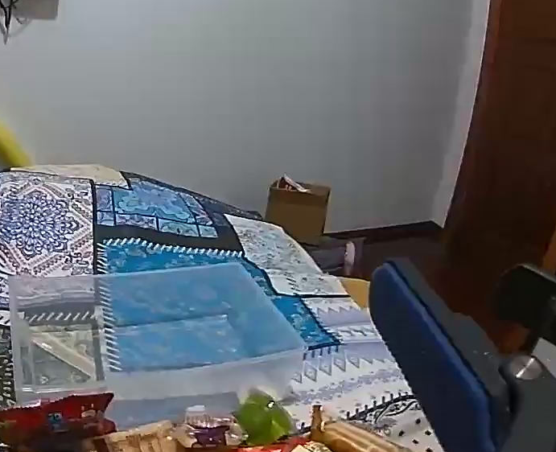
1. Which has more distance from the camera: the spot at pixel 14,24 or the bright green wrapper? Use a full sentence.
Comparing how far the bright green wrapper and the spot at pixel 14,24 are from the camera, the farther is the spot at pixel 14,24.
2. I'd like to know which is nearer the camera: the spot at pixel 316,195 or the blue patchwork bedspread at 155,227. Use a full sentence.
Of the spot at pixel 316,195 and the blue patchwork bedspread at 155,227, the shallower in depth is the blue patchwork bedspread at 155,227.
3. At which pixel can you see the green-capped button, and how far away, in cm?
I don't see the green-capped button anywhere in the frame.
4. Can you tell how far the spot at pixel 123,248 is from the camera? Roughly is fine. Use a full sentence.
The camera depth at the spot at pixel 123,248 is 66 cm.
